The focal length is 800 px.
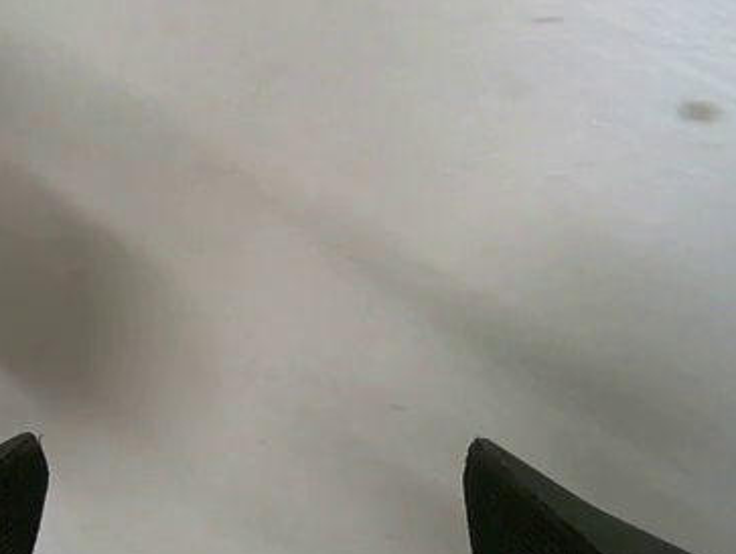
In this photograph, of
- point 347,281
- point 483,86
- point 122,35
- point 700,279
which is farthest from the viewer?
point 122,35

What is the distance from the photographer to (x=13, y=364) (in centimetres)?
37.5

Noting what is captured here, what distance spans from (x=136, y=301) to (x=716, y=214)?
22.7 centimetres

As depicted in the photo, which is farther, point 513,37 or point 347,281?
point 347,281

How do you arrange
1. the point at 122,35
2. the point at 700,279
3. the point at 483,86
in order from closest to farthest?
the point at 700,279, the point at 483,86, the point at 122,35

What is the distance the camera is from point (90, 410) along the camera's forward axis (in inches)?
14.12

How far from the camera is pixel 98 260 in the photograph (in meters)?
0.349

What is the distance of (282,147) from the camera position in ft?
1.019

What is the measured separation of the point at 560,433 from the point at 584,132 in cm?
10.1

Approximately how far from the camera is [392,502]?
0.305 metres

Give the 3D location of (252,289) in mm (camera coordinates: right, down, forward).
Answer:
(-47, 5, 321)

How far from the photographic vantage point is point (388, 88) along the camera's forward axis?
293 millimetres

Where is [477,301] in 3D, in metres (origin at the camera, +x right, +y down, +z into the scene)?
(0.038, 0.009, 0.287)

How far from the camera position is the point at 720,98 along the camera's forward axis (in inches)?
10.04

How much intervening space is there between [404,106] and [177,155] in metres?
0.099

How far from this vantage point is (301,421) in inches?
12.48

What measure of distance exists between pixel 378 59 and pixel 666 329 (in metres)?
0.135

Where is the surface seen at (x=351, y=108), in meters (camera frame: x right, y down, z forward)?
(-0.007, -0.061, 0.299)

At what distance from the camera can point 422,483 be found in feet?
0.982

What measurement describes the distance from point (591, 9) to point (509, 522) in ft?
0.646

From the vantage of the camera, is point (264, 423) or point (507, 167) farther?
point (264, 423)

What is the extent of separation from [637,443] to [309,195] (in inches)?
5.79
